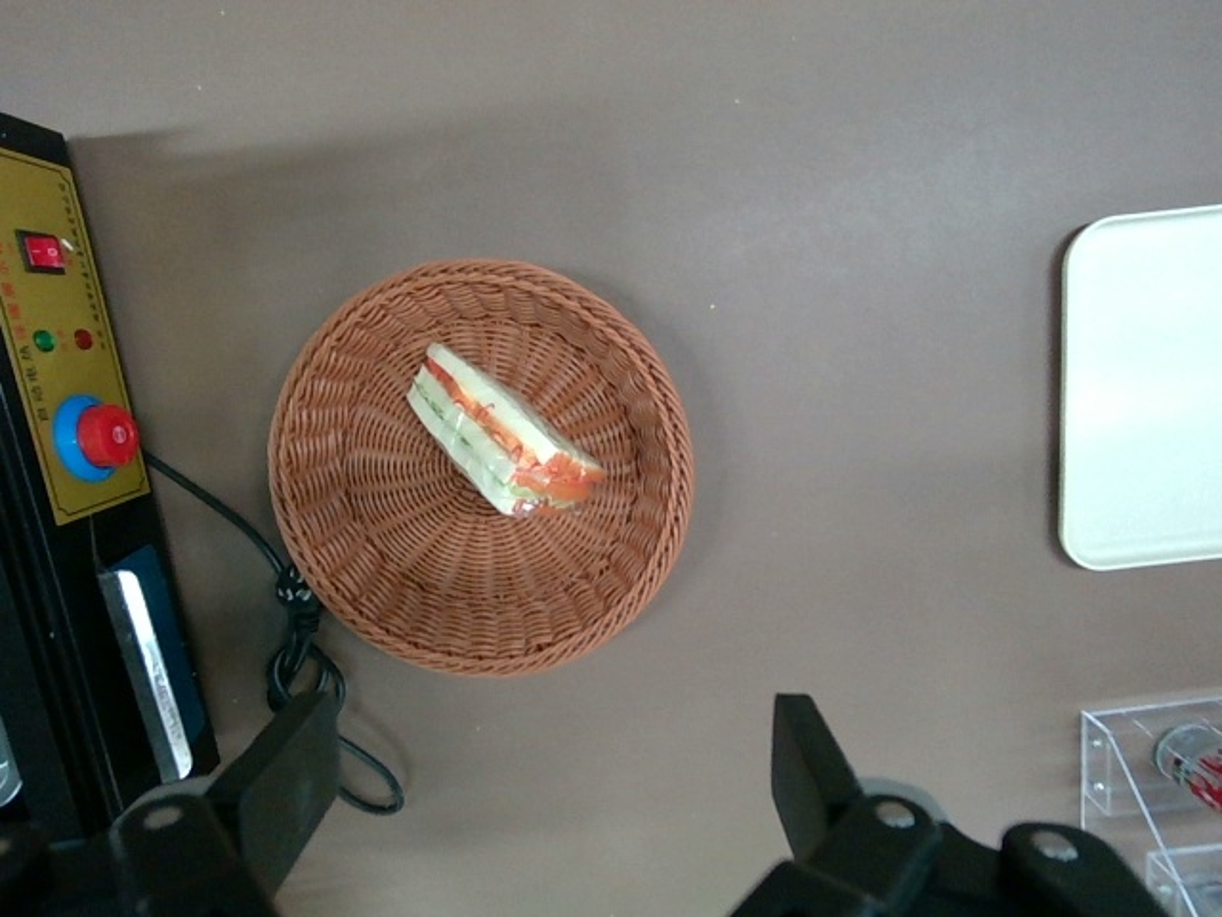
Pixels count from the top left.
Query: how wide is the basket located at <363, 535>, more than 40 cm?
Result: no
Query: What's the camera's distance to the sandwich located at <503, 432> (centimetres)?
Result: Somewhere near 45.3 cm.
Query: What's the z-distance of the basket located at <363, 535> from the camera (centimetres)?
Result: Approximately 56.0 cm.
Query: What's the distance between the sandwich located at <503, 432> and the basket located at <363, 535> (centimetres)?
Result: Best guess: 17.8 cm.
